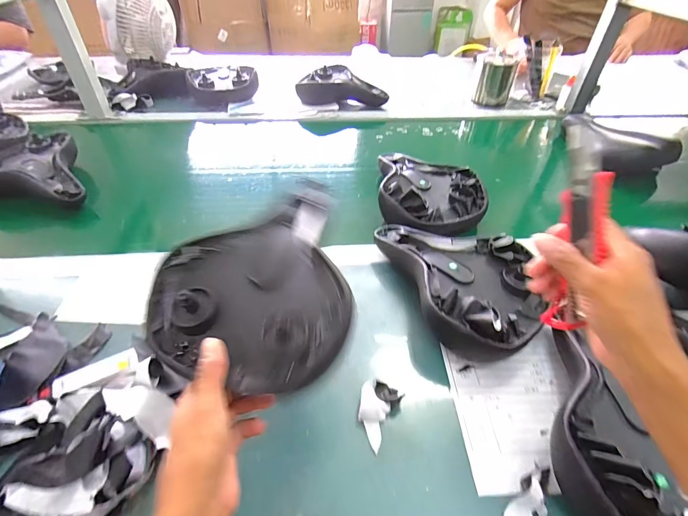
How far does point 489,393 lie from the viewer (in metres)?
0.410

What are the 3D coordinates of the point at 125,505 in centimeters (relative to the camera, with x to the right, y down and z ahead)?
(-19.4, 22.0, 32.3)

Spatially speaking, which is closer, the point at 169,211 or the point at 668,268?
the point at 668,268

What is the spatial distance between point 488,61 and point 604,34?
0.270m

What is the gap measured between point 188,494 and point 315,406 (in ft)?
0.575

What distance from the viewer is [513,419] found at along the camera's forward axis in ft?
1.283

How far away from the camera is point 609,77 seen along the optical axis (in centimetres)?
178.3

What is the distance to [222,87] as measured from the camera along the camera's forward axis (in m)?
1.034

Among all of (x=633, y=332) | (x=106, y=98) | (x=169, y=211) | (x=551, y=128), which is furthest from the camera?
(x=169, y=211)

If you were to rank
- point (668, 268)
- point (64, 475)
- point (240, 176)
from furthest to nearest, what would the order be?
1. point (240, 176)
2. point (668, 268)
3. point (64, 475)

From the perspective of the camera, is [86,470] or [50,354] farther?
[50,354]

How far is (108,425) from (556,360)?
0.493 metres

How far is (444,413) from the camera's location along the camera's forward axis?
0.391 meters

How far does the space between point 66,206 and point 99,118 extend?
396 mm

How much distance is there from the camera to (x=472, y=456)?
362 mm

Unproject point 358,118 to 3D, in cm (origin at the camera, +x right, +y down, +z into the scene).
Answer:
(3.9, -37.8, 98.4)

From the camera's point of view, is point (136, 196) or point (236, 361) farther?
point (136, 196)

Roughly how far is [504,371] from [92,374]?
47.2 centimetres

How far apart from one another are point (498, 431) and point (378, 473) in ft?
0.446

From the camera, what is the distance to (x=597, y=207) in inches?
11.10

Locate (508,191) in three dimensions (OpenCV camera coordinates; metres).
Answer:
(0.552, -0.223, 1.218)

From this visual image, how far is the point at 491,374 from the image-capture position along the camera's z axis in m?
0.430

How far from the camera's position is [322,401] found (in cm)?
39.9
